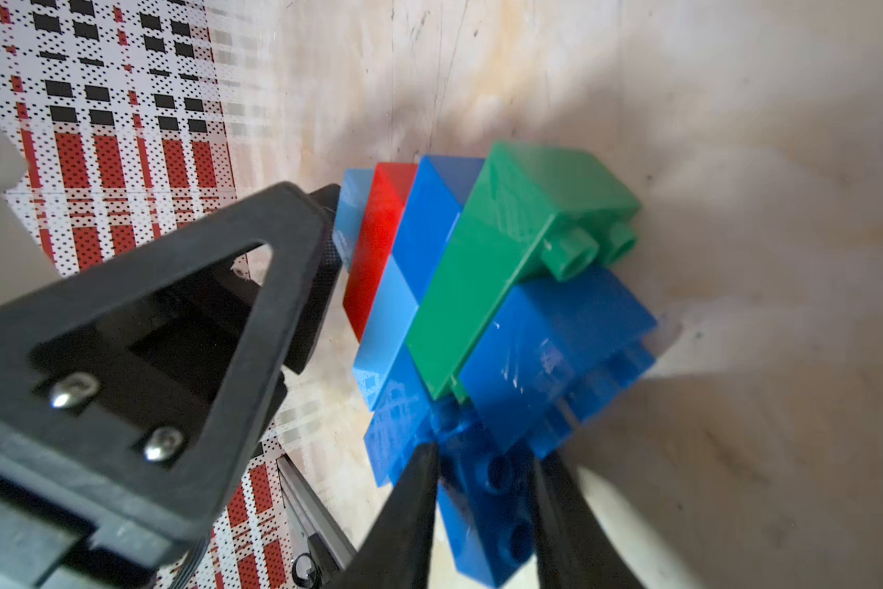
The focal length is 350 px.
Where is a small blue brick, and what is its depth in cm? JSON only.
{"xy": [557, 349], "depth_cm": 6.5}
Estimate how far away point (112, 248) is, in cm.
48.0
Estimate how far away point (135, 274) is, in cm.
8.5
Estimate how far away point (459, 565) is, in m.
0.09
